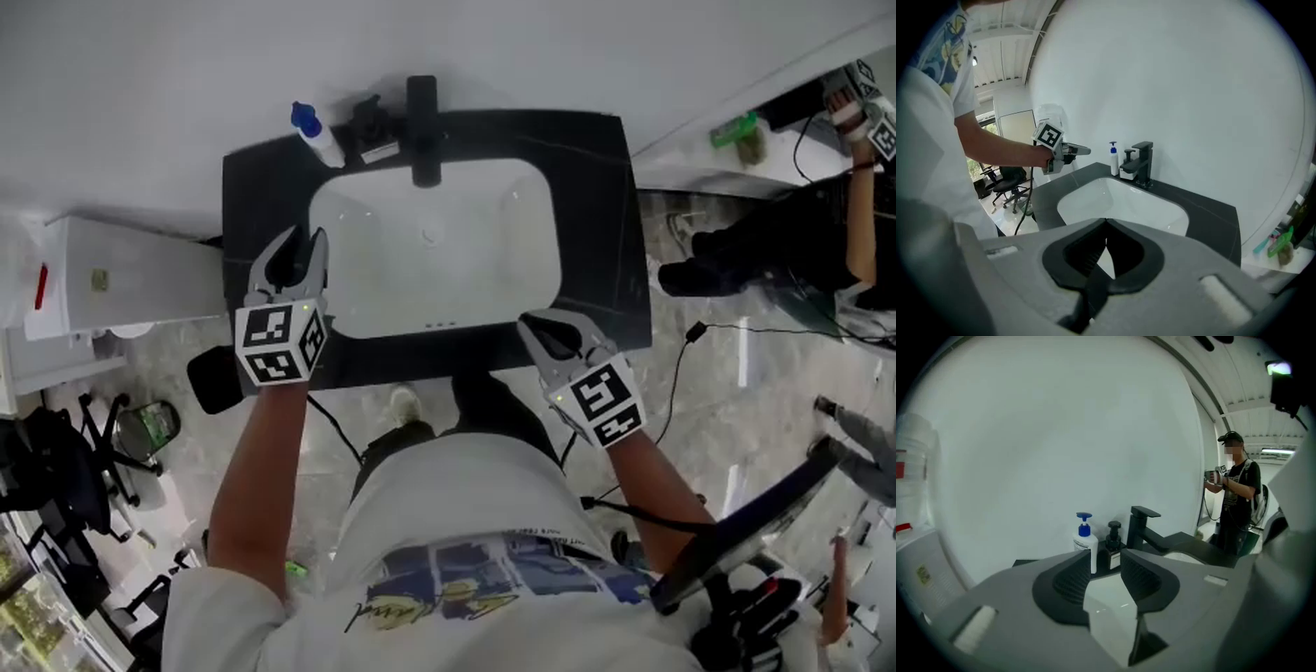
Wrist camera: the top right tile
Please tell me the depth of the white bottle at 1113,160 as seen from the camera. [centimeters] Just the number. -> 49.0
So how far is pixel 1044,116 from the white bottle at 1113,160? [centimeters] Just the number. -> 84.4
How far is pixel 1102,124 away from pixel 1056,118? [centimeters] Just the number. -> 62.3
